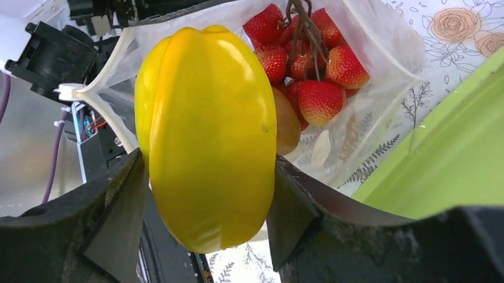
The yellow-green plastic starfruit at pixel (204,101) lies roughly 48 millimeters from the fingertips.
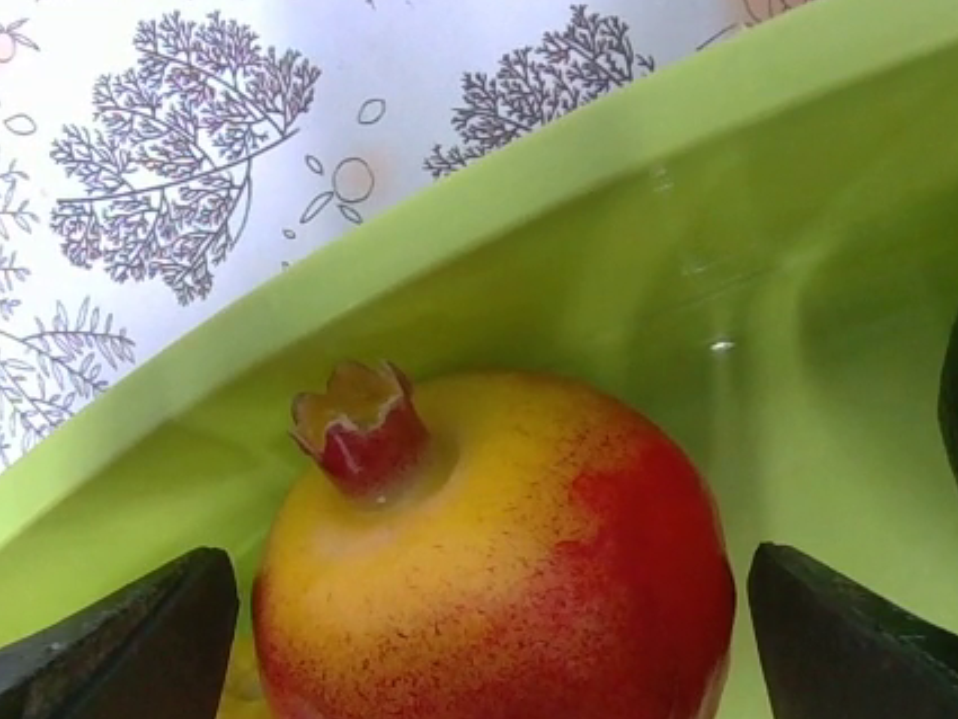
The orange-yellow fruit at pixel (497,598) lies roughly 31 millimeters from the fingertips.
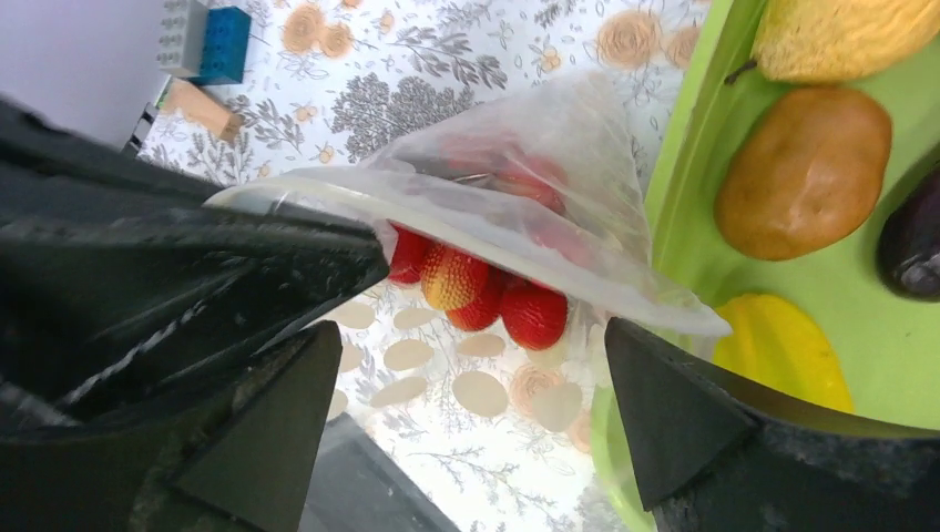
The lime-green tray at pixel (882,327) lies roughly 236 millimeters from the fingertips.
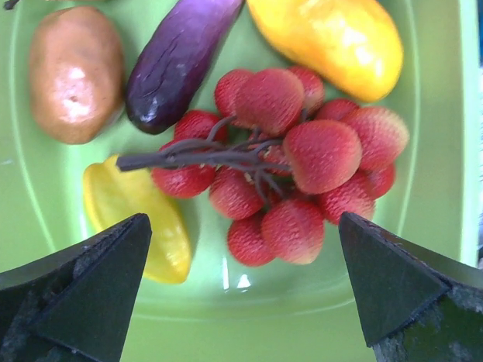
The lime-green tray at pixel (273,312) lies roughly 137 millimeters from the fingertips.
